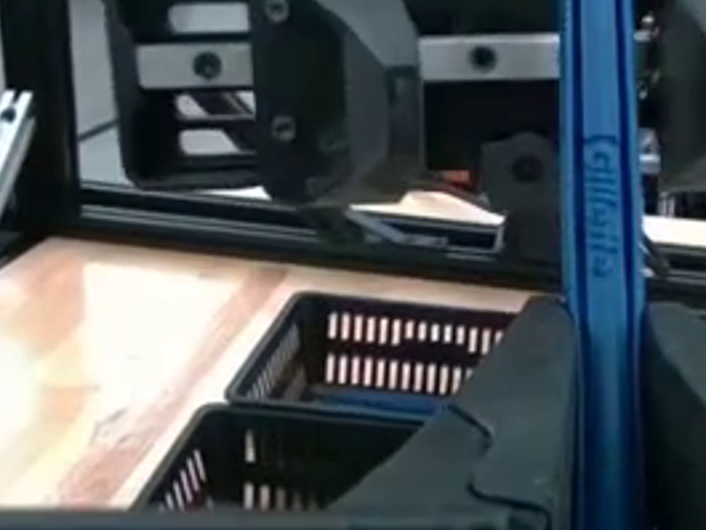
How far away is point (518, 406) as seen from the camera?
0.07 m

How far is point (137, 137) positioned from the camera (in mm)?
209

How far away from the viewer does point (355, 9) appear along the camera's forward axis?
0.16m

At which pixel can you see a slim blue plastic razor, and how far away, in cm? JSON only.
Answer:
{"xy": [595, 209], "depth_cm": 10.1}

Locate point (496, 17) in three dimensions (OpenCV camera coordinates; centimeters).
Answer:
(3.2, -5.6, 18.8)

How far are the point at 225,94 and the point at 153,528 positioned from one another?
0.18m

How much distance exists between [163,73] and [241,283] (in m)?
0.42

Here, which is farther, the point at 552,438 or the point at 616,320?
the point at 616,320

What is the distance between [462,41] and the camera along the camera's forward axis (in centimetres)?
18.6

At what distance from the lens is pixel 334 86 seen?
178 mm

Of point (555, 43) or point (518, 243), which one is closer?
point (555, 43)

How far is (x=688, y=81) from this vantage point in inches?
5.96

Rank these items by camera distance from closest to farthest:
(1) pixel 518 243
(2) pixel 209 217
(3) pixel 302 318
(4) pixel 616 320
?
(4) pixel 616 320 → (3) pixel 302 318 → (1) pixel 518 243 → (2) pixel 209 217

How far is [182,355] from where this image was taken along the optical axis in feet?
1.72

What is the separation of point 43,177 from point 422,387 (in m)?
0.34

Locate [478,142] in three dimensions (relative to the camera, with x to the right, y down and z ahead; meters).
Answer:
(0.030, -0.029, 0.199)

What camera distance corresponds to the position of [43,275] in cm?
61.5

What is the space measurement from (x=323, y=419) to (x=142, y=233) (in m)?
0.34
